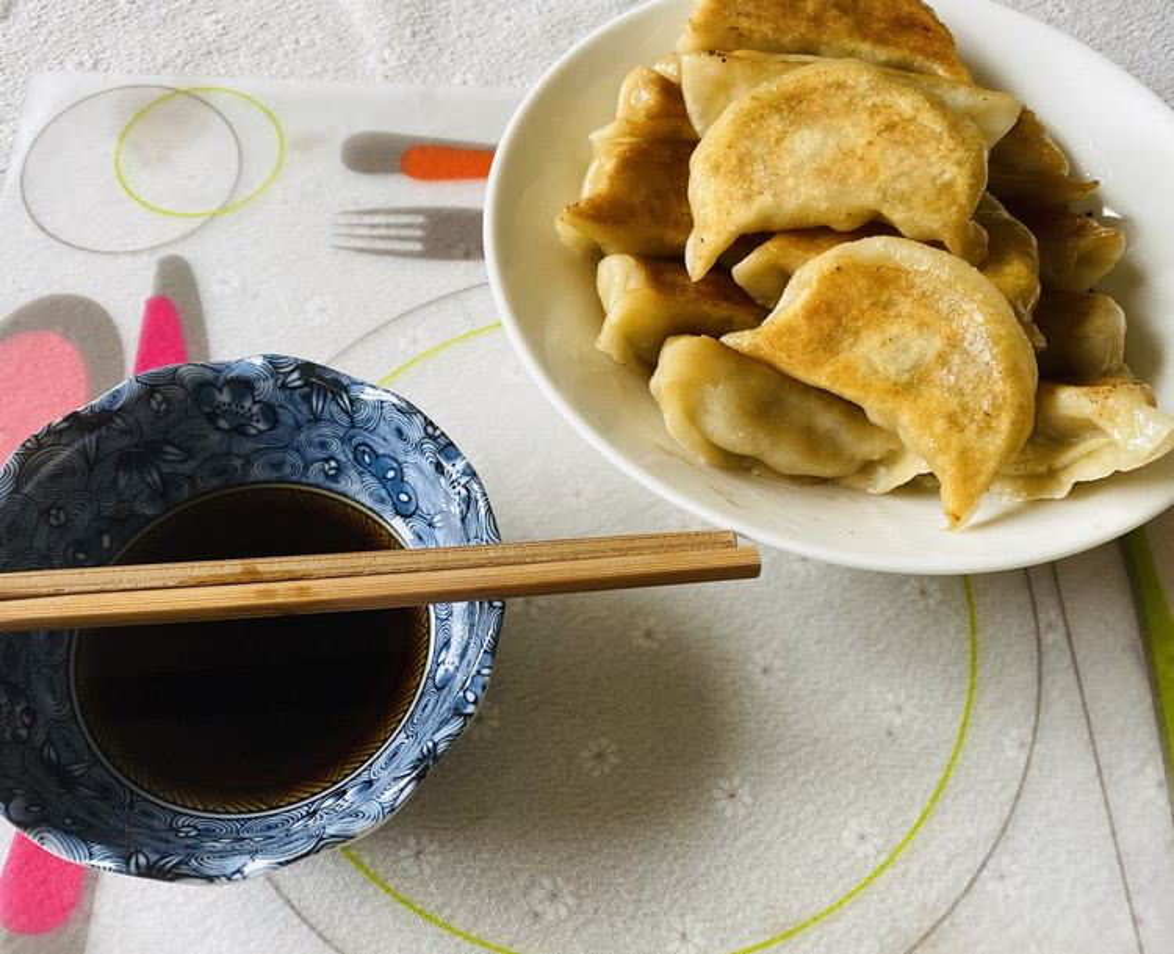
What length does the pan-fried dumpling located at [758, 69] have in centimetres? ~9.2cm
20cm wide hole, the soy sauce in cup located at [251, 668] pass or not yes
